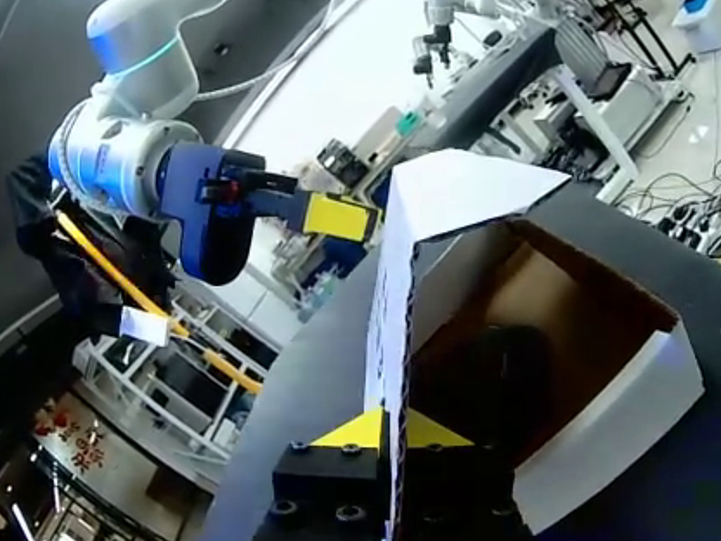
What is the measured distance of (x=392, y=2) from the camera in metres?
3.855

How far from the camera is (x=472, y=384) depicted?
0.634 ft

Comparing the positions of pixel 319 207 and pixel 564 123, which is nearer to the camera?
pixel 319 207

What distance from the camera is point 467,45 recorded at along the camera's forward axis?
3.809 metres

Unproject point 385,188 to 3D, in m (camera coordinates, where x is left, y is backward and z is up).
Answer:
(-0.303, -4.465, 1.024)

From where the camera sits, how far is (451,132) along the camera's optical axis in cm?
119.0

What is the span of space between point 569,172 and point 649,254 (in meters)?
1.786

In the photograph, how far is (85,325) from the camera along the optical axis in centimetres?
87.7

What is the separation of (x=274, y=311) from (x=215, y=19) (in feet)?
12.186

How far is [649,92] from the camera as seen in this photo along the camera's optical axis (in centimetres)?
116.6

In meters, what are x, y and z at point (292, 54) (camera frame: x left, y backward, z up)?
(0.931, -4.060, 2.753)

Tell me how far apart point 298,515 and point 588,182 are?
1.801m

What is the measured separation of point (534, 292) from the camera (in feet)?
0.650

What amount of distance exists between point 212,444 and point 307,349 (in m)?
2.653

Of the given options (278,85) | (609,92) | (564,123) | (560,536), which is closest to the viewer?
(560,536)

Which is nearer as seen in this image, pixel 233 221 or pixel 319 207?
pixel 319 207

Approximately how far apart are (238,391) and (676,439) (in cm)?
371.7

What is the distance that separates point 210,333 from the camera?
366.5 centimetres

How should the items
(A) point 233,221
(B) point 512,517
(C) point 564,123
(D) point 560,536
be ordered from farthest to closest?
(C) point 564,123 > (A) point 233,221 > (D) point 560,536 > (B) point 512,517

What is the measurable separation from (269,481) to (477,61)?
178.38 inches

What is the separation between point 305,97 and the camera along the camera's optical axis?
451.0 centimetres

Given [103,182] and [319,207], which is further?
[103,182]

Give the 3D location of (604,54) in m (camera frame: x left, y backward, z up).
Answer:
(-1.227, -1.342, 1.144)
